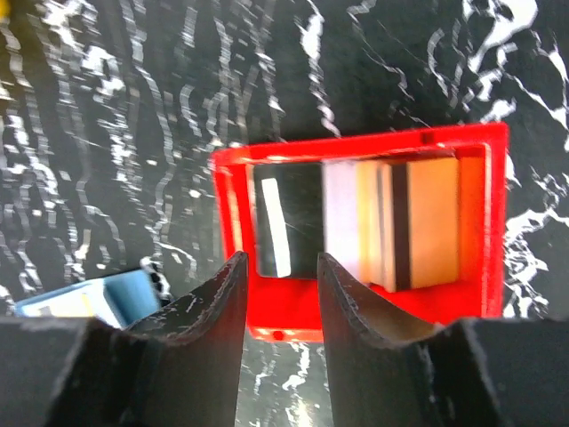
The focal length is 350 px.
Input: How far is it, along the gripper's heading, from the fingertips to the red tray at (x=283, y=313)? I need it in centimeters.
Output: Something like 1.9 cm.
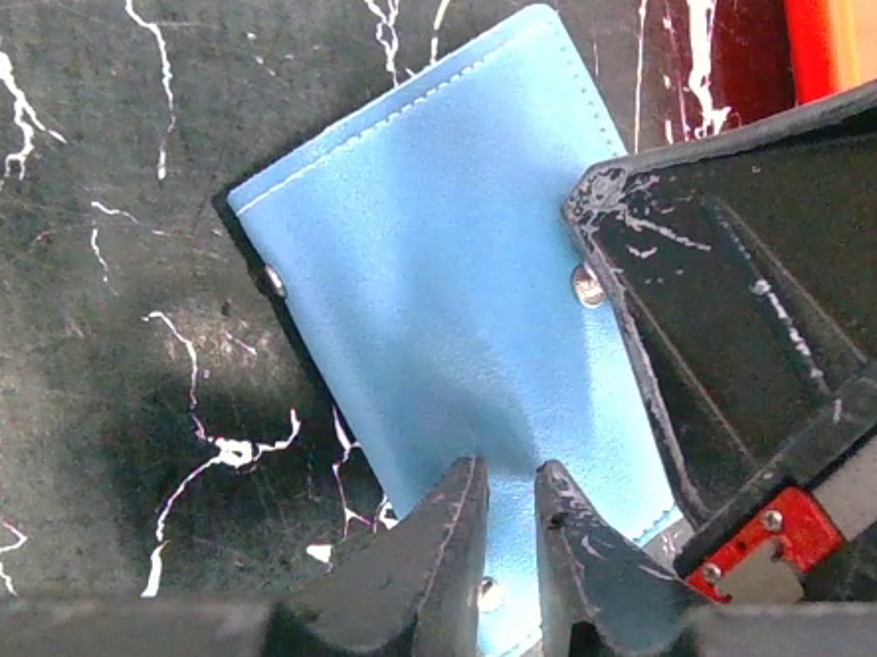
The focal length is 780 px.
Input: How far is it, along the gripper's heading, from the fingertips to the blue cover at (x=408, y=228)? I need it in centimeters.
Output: Something like 3.0 cm.
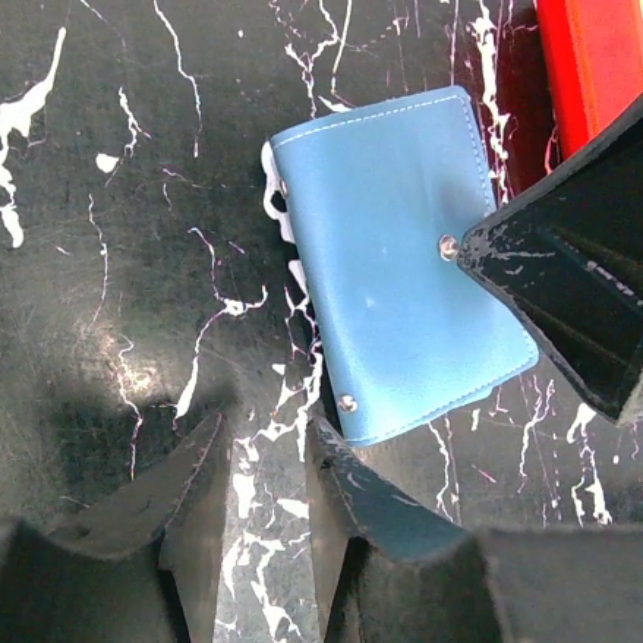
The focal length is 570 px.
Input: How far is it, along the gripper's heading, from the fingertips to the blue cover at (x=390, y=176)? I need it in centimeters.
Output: Something like 8.3 cm.
